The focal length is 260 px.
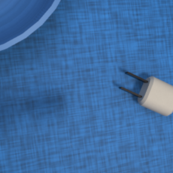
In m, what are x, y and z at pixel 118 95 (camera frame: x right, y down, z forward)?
(0.026, 0.007, 0.209)

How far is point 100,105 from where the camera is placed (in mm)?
207

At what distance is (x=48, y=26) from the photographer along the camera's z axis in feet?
0.66

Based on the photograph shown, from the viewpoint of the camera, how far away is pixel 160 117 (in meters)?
0.21

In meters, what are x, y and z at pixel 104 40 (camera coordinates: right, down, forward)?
(0.015, -0.037, 0.207)

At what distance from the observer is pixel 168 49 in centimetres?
21.6

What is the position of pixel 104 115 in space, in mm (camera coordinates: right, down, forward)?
(14, 23, 207)

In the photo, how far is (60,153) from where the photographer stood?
202mm

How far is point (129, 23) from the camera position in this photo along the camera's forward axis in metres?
0.21

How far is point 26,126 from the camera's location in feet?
0.65

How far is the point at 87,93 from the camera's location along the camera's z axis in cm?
20.5

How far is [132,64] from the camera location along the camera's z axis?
0.692 ft
